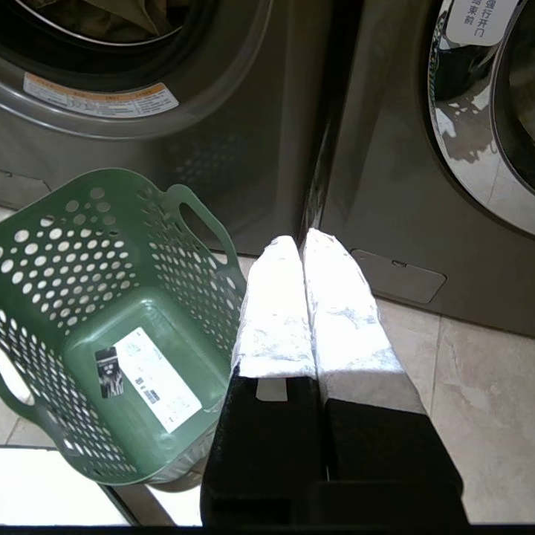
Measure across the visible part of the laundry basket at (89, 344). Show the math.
Actual span ≈ 39.8 cm
Edge pixels: (68, 463), (121, 169)
Apparent span = √((121 − 68)² + (463 − 169)²) = 299 px
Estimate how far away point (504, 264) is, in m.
0.729
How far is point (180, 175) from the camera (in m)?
0.793
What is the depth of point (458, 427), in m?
0.836
